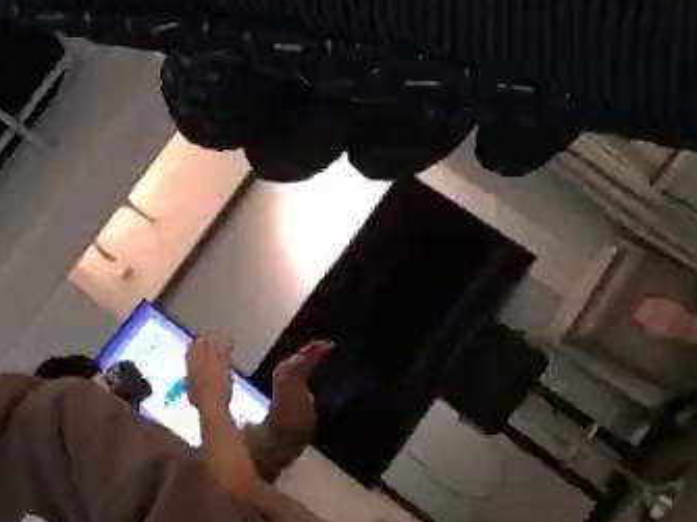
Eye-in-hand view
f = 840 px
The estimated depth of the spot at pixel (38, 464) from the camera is 70 cm.
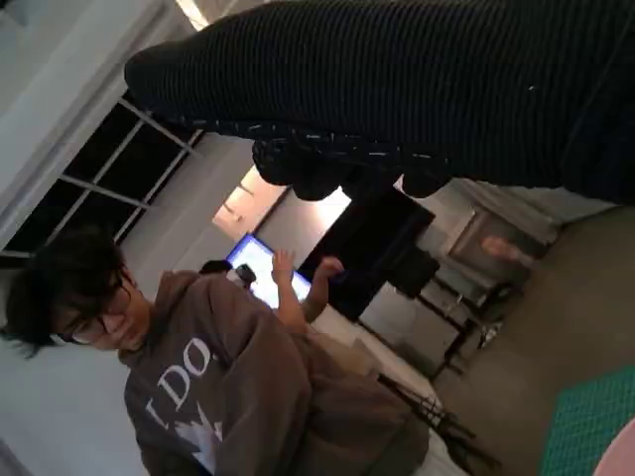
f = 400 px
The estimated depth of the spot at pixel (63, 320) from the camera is 62 cm.
